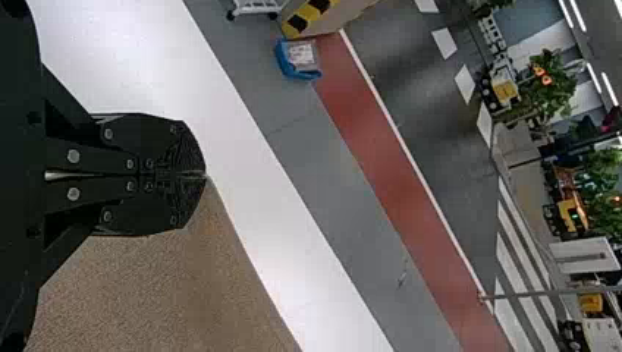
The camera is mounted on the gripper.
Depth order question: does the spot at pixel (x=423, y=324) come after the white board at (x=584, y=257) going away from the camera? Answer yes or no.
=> No
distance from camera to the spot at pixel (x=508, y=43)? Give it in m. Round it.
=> 12.5 m
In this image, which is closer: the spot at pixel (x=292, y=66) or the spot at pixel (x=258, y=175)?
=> The spot at pixel (x=258, y=175)
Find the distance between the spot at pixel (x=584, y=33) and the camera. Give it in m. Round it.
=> 9.5 m
